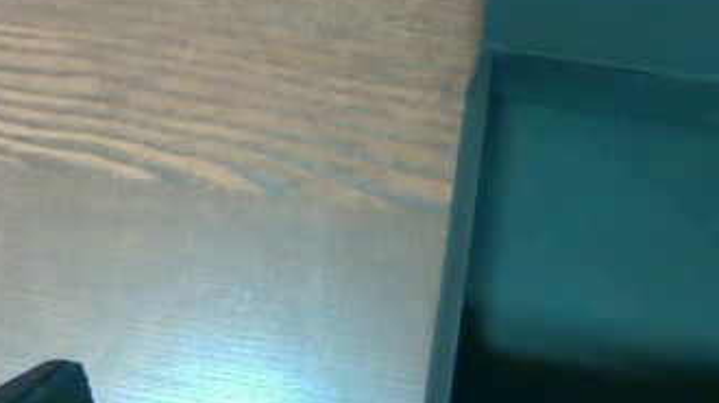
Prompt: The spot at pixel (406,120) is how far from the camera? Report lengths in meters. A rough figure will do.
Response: 0.40

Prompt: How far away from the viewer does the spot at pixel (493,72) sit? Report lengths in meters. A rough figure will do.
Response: 0.35

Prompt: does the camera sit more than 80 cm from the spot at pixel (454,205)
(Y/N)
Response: N

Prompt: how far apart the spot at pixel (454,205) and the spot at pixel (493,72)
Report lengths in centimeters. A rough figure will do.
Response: 8

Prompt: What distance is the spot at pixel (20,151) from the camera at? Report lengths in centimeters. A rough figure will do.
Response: 41

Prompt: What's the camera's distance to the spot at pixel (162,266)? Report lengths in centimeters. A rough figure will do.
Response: 40

